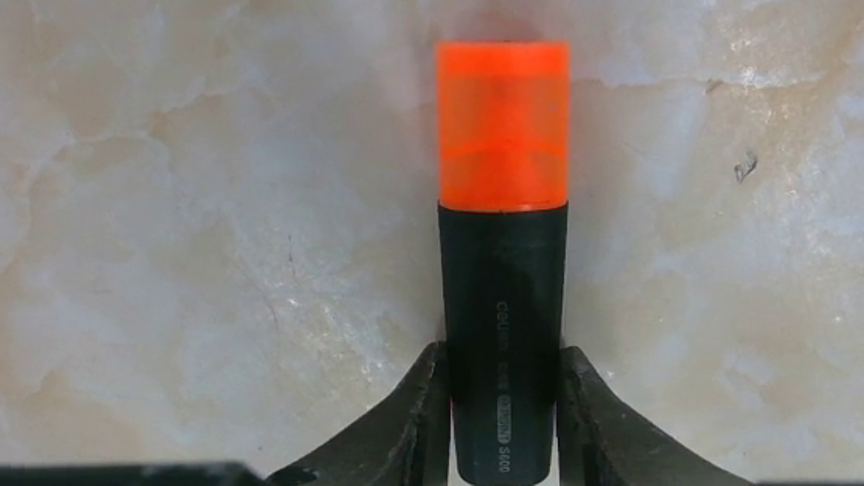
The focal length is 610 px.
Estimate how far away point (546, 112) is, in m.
0.117
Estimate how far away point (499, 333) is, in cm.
13.3
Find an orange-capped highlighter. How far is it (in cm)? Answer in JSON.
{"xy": [502, 90], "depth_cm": 11.3}
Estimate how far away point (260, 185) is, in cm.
13.6
